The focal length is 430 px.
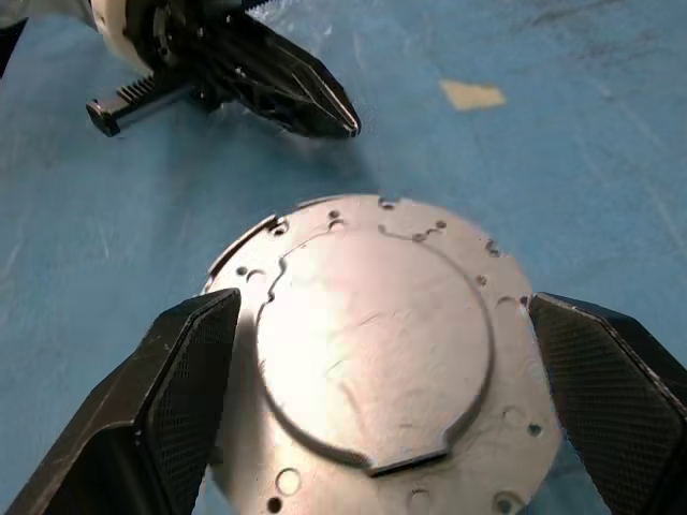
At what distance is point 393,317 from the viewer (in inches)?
3.73

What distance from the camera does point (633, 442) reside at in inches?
2.60

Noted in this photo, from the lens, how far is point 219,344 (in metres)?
0.087

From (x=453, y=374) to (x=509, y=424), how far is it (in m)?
0.014

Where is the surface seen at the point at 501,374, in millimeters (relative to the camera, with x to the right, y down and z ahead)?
(35, 25, 90)

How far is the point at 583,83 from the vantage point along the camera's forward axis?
0.209 m

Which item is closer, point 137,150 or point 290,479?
point 290,479

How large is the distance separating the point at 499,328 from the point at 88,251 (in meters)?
0.178

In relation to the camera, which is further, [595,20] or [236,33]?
[595,20]

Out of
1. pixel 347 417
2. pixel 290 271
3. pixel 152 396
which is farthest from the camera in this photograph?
pixel 290 271

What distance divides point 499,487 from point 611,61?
227 mm

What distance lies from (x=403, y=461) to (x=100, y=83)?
11.80 inches

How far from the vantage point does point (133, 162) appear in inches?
8.69

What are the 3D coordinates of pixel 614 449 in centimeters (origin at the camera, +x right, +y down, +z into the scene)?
(4.6, 3.2, 7.0)

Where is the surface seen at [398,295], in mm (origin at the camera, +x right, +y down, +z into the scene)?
(14, 8, 98)

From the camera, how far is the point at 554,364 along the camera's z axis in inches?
3.48

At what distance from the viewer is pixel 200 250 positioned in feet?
0.599

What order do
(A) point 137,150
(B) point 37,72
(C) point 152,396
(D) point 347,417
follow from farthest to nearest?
1. (B) point 37,72
2. (A) point 137,150
3. (D) point 347,417
4. (C) point 152,396

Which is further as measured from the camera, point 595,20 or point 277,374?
point 595,20

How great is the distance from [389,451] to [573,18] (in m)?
0.270

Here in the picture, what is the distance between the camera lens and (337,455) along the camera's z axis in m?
0.080

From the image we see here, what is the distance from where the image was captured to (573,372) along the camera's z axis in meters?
0.082

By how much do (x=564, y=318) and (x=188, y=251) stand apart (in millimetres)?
148
